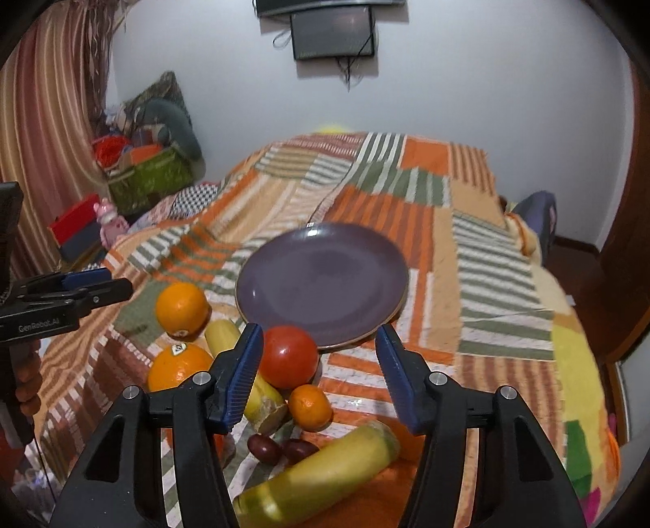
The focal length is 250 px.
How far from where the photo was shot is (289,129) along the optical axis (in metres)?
1.24

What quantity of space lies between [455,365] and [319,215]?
0.29 m

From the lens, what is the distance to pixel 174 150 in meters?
1.28

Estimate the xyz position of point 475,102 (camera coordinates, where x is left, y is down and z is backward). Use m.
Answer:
(-0.803, -0.849, -0.877)

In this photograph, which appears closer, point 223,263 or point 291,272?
point 291,272

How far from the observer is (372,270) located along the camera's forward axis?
28.4cm

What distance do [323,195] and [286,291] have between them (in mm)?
223

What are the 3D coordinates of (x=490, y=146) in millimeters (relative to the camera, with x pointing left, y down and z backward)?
(-935, -667, -999)

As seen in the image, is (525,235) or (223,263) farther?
(525,235)

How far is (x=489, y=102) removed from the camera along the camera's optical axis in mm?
840

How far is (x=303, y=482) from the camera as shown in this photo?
106mm

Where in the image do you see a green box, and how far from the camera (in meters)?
[150, 179], 1.162 meters

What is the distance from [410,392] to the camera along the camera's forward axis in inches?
2.67

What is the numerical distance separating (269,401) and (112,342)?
0.23 meters

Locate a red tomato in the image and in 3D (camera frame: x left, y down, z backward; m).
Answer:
(289, 356), at (0.020, 0.061, -0.168)

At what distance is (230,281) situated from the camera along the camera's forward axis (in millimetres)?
304

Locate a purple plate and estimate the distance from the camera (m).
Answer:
[321, 276], 0.292 m

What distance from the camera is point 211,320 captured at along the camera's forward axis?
259mm

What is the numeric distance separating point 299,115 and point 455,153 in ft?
3.16

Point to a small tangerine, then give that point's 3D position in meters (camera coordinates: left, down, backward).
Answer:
(311, 407), at (0.004, 0.094, -0.154)

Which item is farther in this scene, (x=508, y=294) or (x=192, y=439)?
(x=508, y=294)
